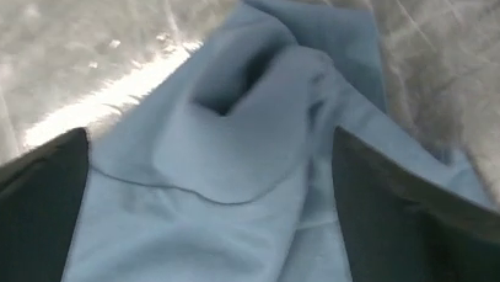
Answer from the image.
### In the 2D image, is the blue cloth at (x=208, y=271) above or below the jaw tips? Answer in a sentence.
The blue cloth at (x=208, y=271) appears below the jaw tips in the 2D image.

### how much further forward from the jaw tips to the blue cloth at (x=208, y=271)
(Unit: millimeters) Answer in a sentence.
Along the gripper's pointing direction, the blue cloth at (x=208, y=271) lies ahead of the fingertips by 13 mm.

